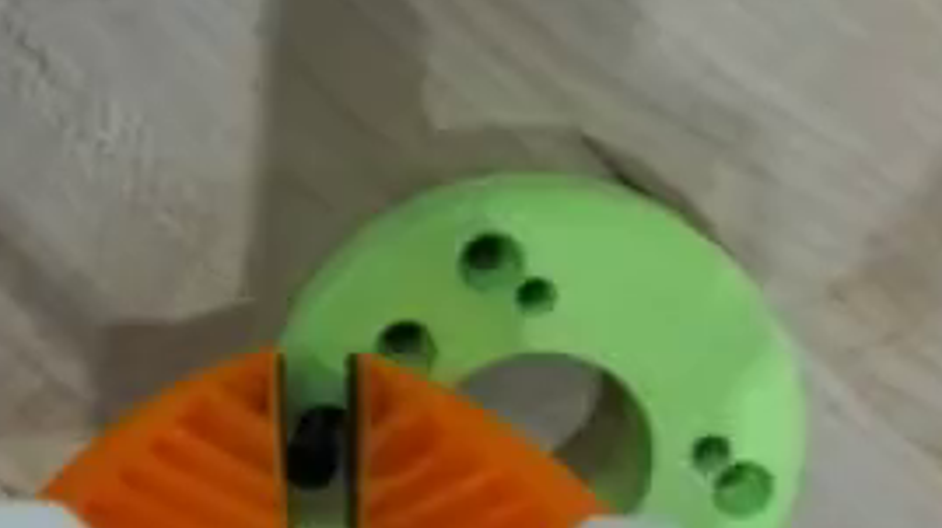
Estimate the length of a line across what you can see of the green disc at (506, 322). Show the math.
Physical size ~ 8.1 cm
Endpoints: (342, 249), (799, 454)
Size in pixels = sqrt((799 - 342)**2 + (454 - 249)**2) = 501 px
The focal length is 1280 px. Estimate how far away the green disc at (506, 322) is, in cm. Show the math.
Depth = focal length * physical size / size in pixels = 1280 * 8.1 / 501 = 20.7 cm
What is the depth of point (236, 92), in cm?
20.5
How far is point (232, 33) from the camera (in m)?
0.202
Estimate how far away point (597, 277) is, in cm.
19.6
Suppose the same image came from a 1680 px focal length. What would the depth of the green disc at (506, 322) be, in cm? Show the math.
Depth = focal length * physical size / size in pixels = 1680 * 8.1 / 501 = 27.2 cm
